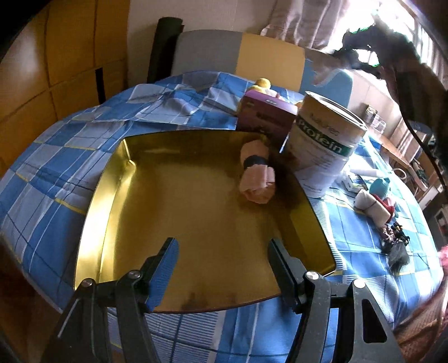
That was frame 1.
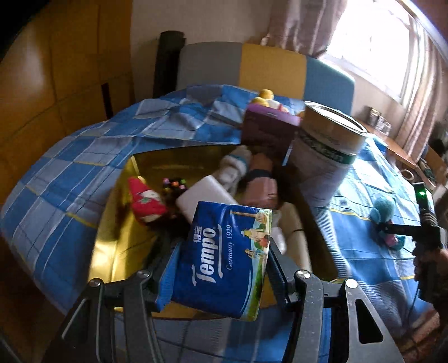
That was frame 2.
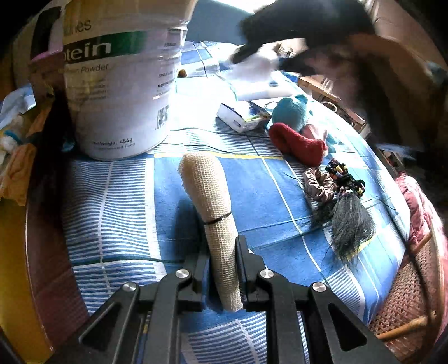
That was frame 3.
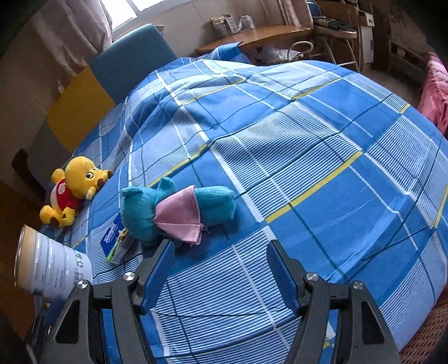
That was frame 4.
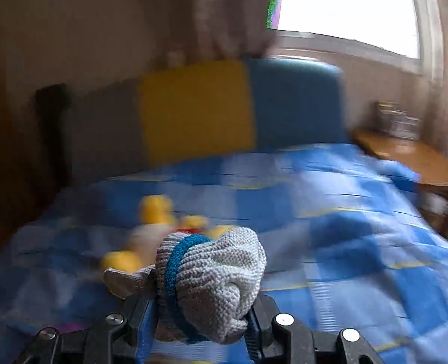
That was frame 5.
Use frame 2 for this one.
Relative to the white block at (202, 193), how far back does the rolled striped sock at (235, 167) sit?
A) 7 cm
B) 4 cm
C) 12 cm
A) 7 cm
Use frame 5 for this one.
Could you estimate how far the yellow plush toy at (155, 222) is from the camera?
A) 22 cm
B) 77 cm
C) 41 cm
C) 41 cm
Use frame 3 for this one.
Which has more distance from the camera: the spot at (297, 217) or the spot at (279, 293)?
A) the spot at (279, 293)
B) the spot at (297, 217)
B) the spot at (297, 217)
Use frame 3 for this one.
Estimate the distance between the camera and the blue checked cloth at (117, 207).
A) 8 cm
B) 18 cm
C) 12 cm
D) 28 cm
C) 12 cm
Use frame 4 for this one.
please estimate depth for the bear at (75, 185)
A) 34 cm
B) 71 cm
A) 34 cm
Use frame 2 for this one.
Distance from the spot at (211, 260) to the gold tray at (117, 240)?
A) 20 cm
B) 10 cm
A) 20 cm
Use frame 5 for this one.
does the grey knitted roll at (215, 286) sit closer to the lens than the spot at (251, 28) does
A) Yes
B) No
A) Yes
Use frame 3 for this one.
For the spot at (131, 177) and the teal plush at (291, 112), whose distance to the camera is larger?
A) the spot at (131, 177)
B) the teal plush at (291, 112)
B) the teal plush at (291, 112)
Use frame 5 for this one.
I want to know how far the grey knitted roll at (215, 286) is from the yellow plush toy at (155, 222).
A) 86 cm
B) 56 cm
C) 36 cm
C) 36 cm
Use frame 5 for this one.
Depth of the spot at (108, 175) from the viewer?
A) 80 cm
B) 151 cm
A) 80 cm
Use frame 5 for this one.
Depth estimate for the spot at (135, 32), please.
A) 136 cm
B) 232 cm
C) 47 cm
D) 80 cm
D) 80 cm
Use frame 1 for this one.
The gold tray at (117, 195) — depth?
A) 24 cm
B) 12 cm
A) 24 cm
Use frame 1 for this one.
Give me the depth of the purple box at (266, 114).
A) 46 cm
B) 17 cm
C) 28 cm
C) 28 cm
